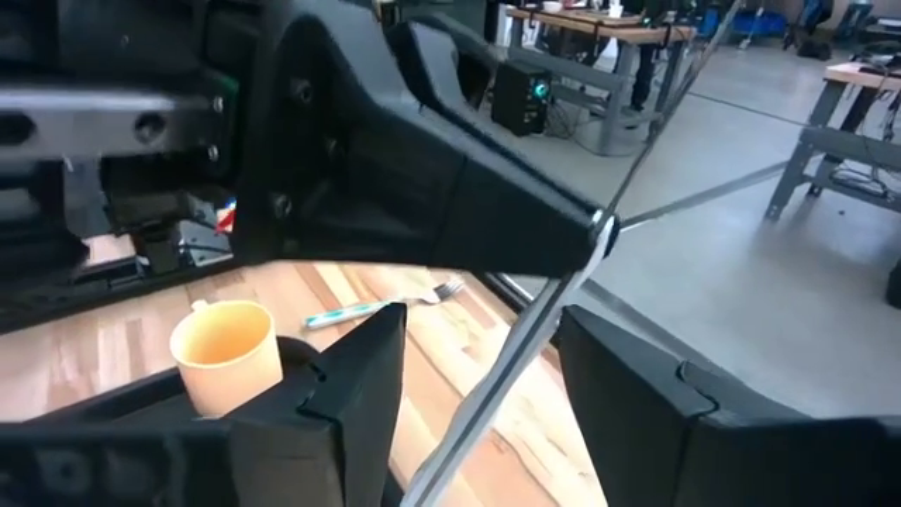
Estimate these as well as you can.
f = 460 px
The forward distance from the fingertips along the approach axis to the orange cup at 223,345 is 0.286 meters.
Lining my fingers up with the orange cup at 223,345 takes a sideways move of 0.230 meters left.
